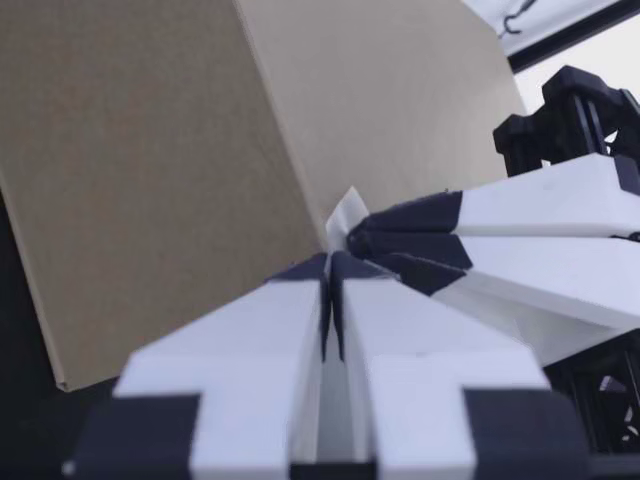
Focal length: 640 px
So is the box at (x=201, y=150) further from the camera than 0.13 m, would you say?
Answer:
yes
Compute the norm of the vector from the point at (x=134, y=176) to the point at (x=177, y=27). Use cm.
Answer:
approximately 4.6 cm
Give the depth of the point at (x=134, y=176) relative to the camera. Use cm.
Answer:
approximately 19.6 cm
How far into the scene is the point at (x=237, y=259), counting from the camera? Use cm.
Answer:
approximately 17.7 cm
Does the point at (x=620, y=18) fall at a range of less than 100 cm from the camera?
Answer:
yes
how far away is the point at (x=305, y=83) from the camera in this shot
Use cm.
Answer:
approximately 19.1 cm
